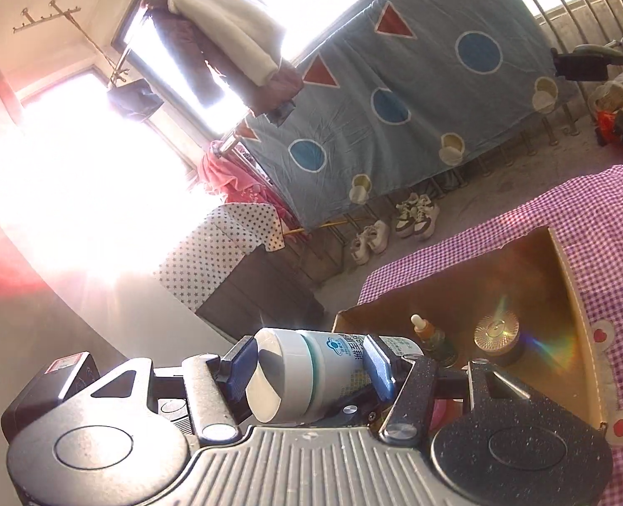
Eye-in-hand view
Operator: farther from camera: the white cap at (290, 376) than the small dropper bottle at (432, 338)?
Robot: no
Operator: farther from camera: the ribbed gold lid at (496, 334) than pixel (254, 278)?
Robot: no
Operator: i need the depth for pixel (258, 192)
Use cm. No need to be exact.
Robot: 197 centimeters
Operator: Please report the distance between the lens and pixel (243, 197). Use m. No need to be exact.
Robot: 1.92 meters
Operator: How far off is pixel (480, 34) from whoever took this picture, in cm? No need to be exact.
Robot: 95 centimeters
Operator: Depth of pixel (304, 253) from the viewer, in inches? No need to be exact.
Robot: 79 inches
